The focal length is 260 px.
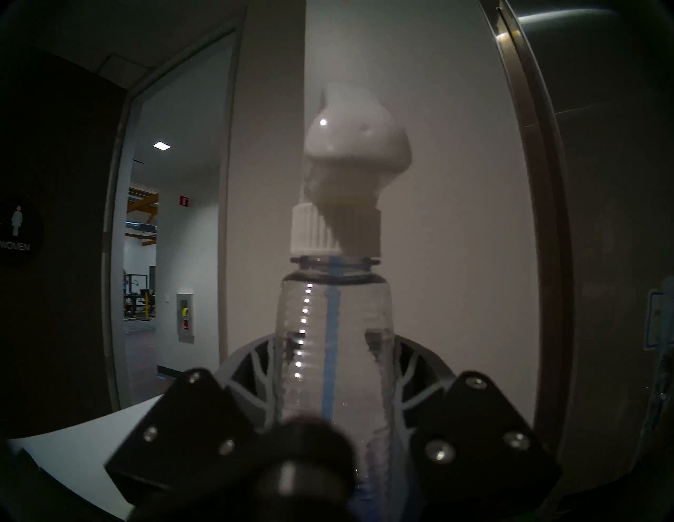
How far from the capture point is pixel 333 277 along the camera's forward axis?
81 mm

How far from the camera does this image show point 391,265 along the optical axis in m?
0.314

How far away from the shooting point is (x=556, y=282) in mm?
228

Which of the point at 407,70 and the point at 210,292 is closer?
the point at 407,70

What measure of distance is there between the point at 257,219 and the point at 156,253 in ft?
11.649

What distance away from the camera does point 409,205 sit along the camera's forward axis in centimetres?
30.8

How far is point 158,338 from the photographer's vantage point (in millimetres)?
3403

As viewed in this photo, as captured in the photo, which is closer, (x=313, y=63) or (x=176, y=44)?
(x=313, y=63)

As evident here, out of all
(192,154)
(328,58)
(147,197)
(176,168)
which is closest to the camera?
(328,58)

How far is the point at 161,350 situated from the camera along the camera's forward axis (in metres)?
3.366

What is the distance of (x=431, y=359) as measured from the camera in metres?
0.092

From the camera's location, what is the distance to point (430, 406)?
73 mm

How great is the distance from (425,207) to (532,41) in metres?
0.230

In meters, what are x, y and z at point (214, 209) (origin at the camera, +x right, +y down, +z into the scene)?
(-1.436, -0.620, 2.924)

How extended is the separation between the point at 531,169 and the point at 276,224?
0.577 metres

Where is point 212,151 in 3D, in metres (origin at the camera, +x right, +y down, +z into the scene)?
(-1.329, -1.197, 2.608)

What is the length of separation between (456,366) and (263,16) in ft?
3.939
